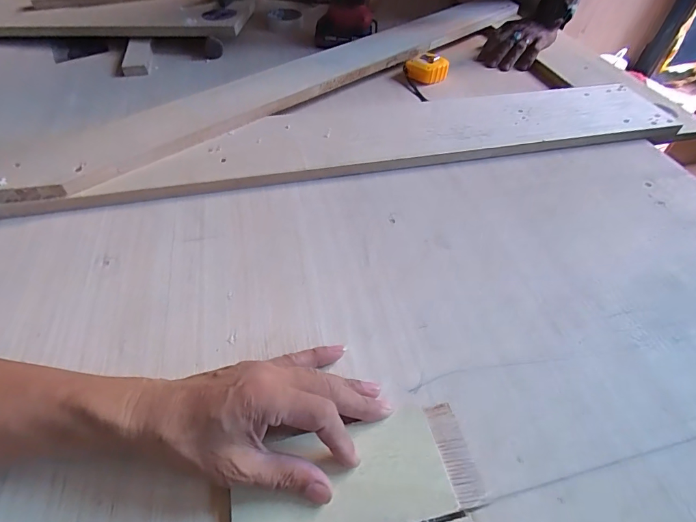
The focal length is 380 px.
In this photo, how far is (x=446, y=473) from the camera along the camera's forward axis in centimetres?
28.7

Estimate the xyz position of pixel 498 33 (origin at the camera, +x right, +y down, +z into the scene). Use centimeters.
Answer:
(30.7, -46.4, 78.0)

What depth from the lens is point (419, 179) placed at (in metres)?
0.535

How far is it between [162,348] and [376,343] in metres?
0.204

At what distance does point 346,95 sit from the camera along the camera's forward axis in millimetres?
682

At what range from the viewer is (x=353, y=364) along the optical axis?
35.2 centimetres

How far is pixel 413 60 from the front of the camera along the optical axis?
701mm

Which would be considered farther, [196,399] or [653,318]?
[653,318]

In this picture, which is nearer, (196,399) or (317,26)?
(196,399)

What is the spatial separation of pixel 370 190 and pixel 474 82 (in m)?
0.392

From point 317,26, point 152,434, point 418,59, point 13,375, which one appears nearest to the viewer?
point 152,434

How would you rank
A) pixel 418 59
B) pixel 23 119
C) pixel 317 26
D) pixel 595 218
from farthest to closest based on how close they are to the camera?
pixel 317 26
pixel 418 59
pixel 23 119
pixel 595 218

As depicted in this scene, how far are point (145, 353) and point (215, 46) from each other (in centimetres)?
64.1

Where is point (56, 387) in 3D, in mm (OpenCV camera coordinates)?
(-209, 90, 273)

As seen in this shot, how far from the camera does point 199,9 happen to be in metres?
0.771

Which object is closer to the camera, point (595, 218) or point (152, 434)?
point (152, 434)

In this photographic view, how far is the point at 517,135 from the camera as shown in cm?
58.6

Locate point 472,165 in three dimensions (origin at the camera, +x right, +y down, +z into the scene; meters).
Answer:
(0.182, -0.140, 0.558)

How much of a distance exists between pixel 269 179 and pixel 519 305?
1.127ft

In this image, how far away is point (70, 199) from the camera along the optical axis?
462 millimetres

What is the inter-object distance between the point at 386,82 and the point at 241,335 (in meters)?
0.559

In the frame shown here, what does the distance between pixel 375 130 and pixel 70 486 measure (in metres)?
0.536

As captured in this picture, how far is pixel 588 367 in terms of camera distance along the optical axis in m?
0.356
